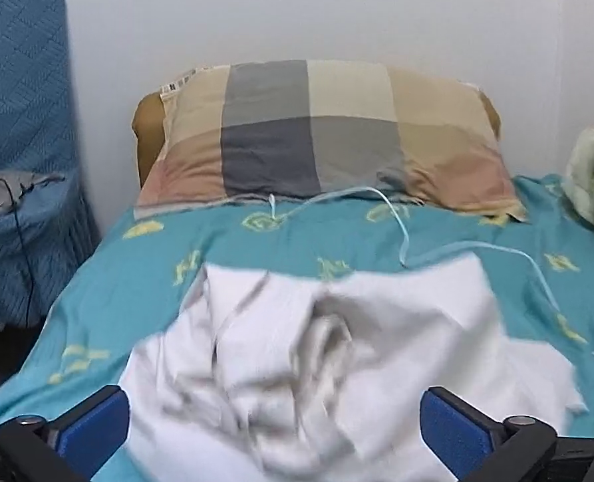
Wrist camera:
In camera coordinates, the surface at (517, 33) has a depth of 117 centimetres.
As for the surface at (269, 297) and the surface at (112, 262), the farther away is the surface at (112, 262).
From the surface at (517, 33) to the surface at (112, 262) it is 115 centimetres.
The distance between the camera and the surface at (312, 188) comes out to 89 centimetres.
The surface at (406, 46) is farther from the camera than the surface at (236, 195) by 28 centimetres.
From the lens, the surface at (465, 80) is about 121 centimetres away.
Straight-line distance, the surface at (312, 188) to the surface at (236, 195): 14 centimetres.
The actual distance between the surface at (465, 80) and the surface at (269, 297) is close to 110 centimetres.
